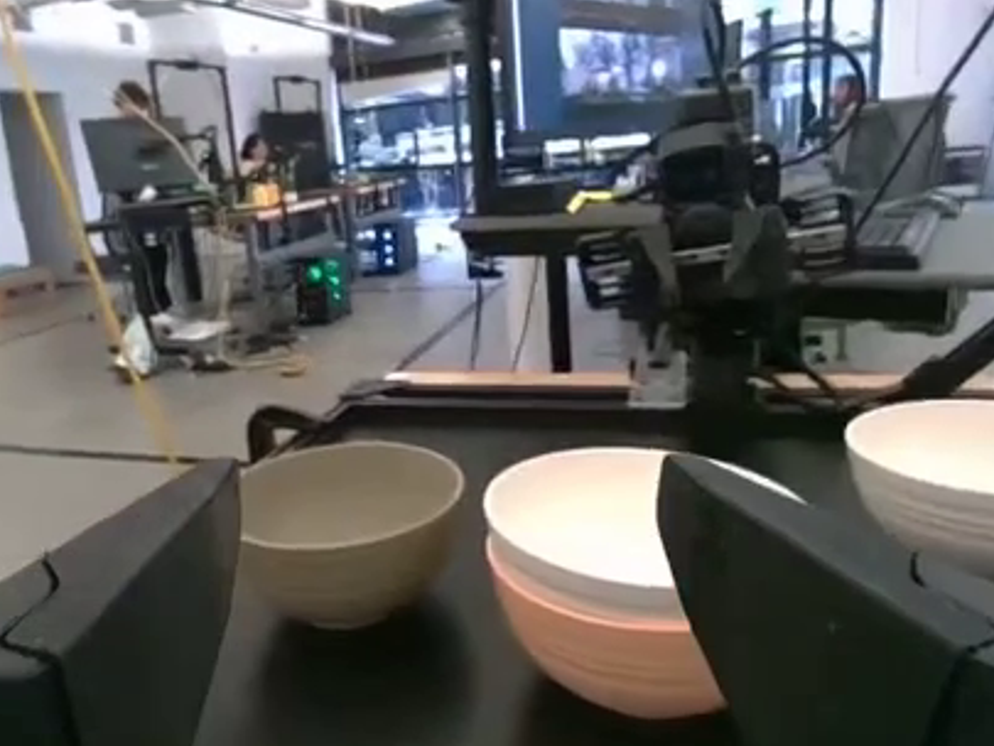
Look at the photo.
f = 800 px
Moving the light beige-grey bowl at pixel (352, 501) horizontally to reach the salmon-orange bowl at pixel (629, 661): right or left? right
The white bowl at pixel (575, 499) stays put; if you carried the light beige-grey bowl at pixel (352, 501) there, would you move it right or left across the image? right
is the salmon-orange bowl at pixel (629, 661) down or up from the light beige-grey bowl at pixel (352, 501) in the photo? one word answer down
Which way in the image should the gripper move, vertically, to back off from the white bowl at pixel (575, 499)? Reply with up or down. up
Answer farther or closer: relative to the camera, which way must the light beige-grey bowl at pixel (352, 501) move to reach the salmon-orange bowl at pixel (629, 661)? closer
